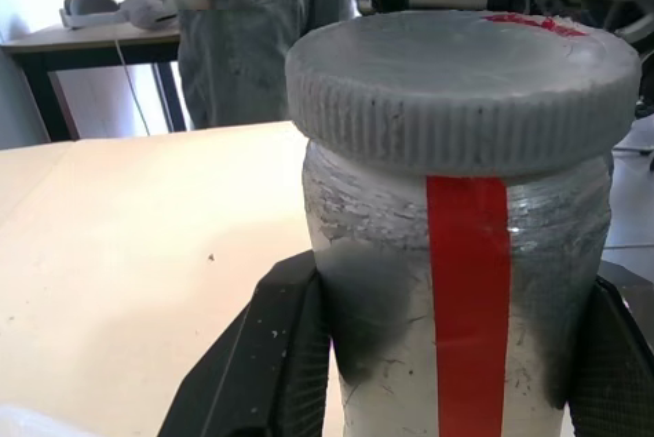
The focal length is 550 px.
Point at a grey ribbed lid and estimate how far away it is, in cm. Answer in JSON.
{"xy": [439, 93], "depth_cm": 5.9}
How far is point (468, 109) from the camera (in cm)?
5.8
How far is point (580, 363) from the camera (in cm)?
8.5
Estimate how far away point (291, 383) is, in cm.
6.6
